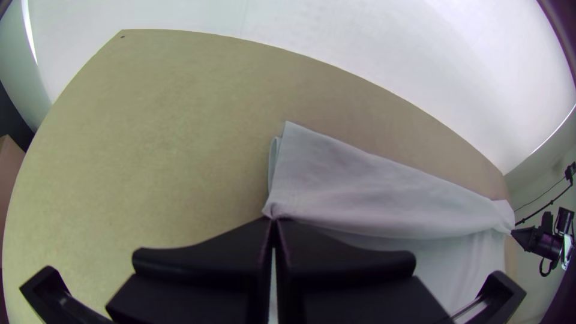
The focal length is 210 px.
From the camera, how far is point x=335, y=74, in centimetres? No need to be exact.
26 cm
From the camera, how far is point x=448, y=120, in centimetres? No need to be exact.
35 cm
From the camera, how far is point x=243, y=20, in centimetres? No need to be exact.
24 cm
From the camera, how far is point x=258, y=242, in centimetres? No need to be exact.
6 cm
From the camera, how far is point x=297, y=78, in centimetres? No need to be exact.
23 cm
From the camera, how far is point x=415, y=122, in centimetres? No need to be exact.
28 cm
